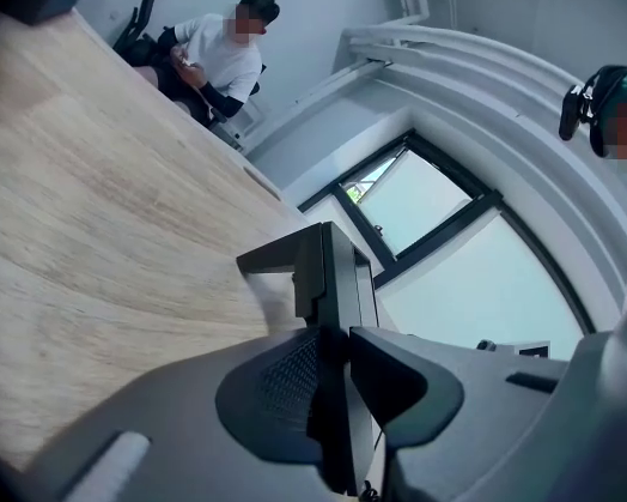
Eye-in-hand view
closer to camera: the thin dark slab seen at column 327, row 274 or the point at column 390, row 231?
the thin dark slab seen at column 327, row 274
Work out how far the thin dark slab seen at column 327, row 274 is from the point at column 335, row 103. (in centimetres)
207.0 centimetres
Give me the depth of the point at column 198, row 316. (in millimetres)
107 millimetres
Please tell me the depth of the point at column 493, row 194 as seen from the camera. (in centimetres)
79.2 centimetres
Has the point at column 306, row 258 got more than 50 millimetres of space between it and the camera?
yep
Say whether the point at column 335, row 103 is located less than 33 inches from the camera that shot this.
nope
